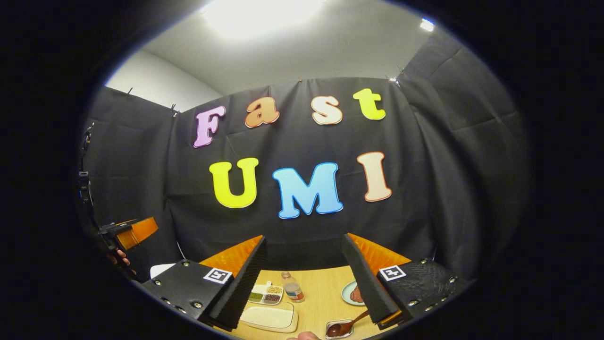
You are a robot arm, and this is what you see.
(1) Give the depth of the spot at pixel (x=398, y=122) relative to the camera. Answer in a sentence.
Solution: The spot at pixel (x=398, y=122) lies at roughly 79.5 cm from the camera.
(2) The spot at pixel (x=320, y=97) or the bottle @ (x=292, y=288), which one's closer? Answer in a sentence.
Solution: Measured from the camera, the closer of the bottle @ (x=292, y=288) and the spot at pixel (x=320, y=97) is the bottle @ (x=292, y=288).
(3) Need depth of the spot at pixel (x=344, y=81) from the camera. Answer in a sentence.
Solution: The camera is separated from the spot at pixel (x=344, y=81) by 91.2 cm.
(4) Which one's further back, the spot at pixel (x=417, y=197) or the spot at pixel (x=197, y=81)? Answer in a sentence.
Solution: Of the spot at pixel (x=417, y=197) and the spot at pixel (x=197, y=81), the one farther from the camera is the spot at pixel (x=197, y=81).
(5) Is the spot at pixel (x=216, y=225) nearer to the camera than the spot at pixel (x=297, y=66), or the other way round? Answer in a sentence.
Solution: Of the spot at pixel (x=297, y=66) and the spot at pixel (x=216, y=225), nearest the camera position is the spot at pixel (x=216, y=225).
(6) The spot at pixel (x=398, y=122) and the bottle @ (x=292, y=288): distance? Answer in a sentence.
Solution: The spot at pixel (x=398, y=122) and the bottle @ (x=292, y=288) sit about 113.0 cm from each other.
